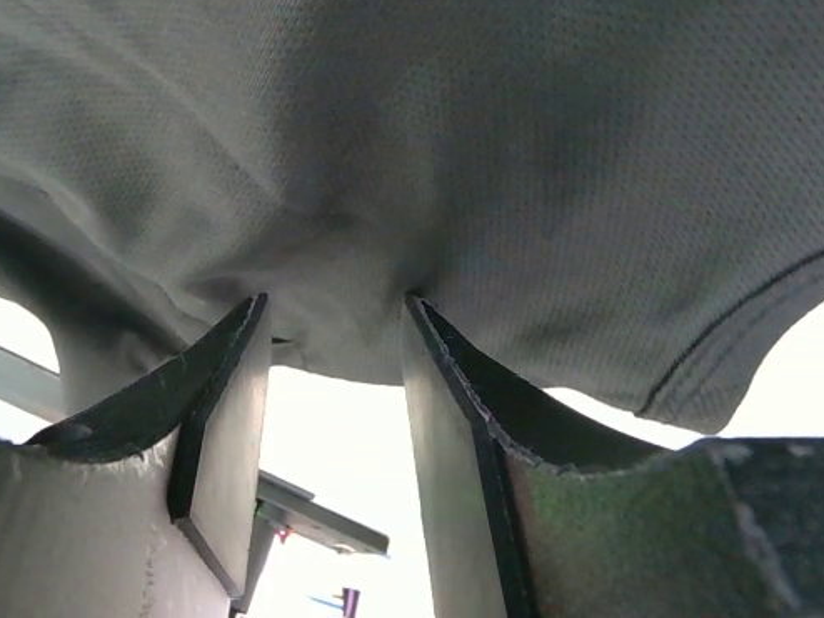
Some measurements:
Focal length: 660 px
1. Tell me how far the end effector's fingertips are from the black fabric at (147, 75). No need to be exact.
6cm.
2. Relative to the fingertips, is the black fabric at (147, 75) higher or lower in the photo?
Higher.
